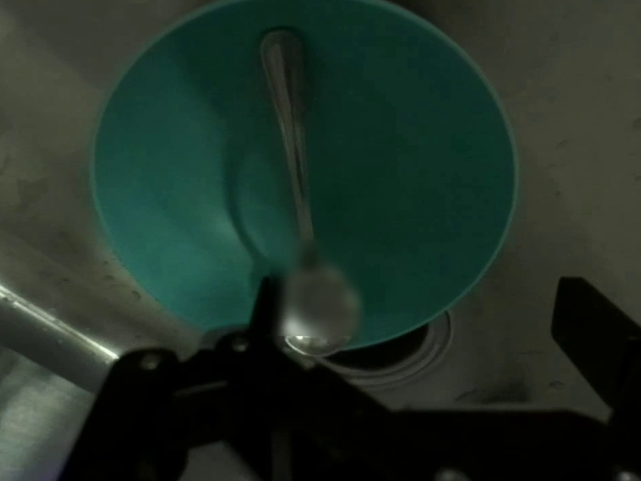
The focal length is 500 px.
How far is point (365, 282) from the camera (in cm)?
27.1
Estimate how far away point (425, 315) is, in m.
0.241
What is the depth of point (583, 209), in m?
0.279
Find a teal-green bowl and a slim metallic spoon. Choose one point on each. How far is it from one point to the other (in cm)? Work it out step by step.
Teal-green bowl: at (416, 162), depth ≈ 23.9 cm
Slim metallic spoon: at (292, 129), depth ≈ 22.9 cm
Offset in the image plane ≈ 6.0 cm
Depth offset = 23.9 - 22.9 = 1.0 cm
Distance = sqrt(offset in the image plane^2 + depth offset^2) = sqrt(6.0^2 + 1.0^2) = 6.1 cm
